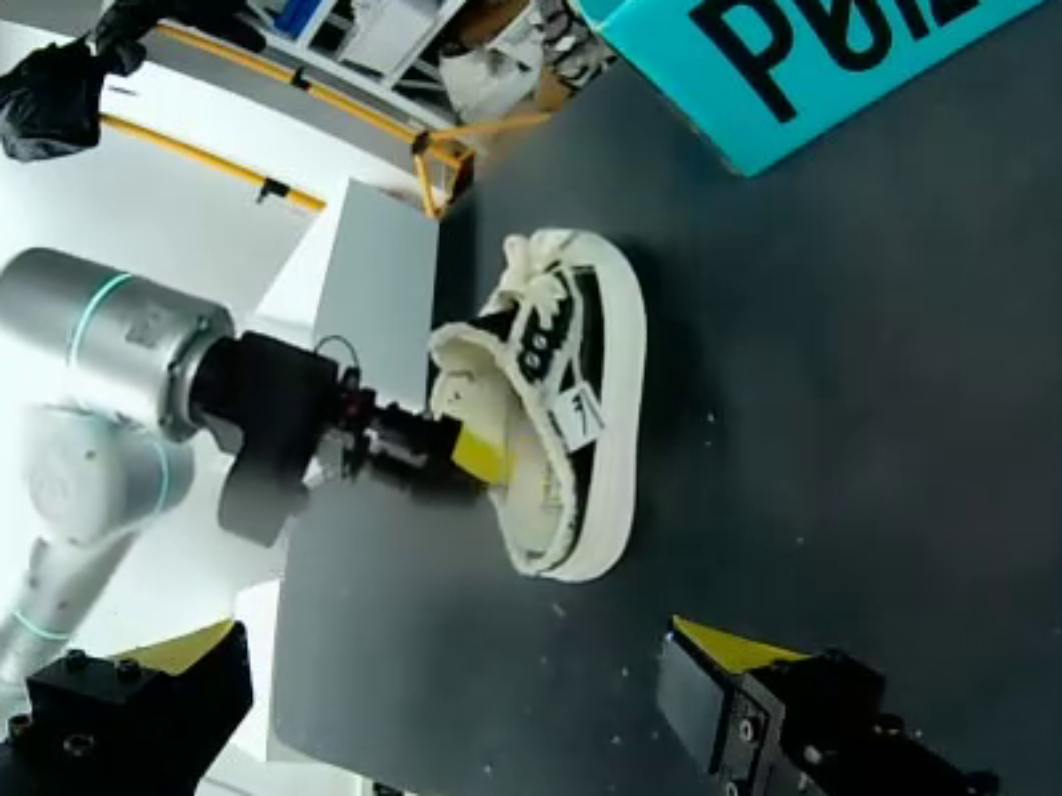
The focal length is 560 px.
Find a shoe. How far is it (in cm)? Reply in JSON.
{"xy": [541, 376], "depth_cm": 33.4}
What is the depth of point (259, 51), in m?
1.704
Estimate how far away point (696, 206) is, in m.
0.359
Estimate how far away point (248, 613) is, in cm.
138.4
